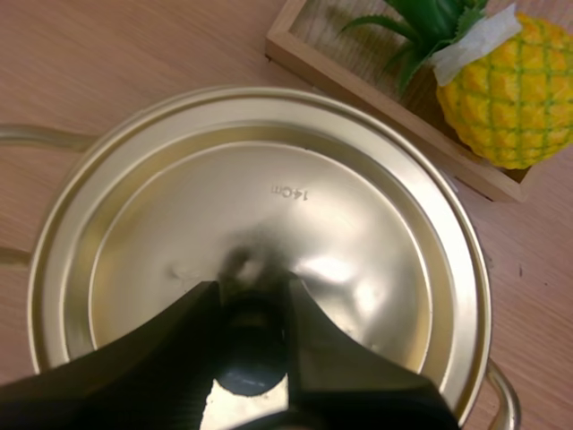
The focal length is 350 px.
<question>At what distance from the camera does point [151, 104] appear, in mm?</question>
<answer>190 millimeters</answer>
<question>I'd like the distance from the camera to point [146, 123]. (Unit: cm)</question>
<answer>12.7 centimeters</answer>
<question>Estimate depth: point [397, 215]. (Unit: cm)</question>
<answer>13.6 centimeters</answer>
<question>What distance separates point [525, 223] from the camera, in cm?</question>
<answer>21.3 centimeters</answer>
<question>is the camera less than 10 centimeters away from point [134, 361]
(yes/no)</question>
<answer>Yes</answer>
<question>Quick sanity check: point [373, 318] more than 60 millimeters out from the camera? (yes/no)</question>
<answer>Yes</answer>
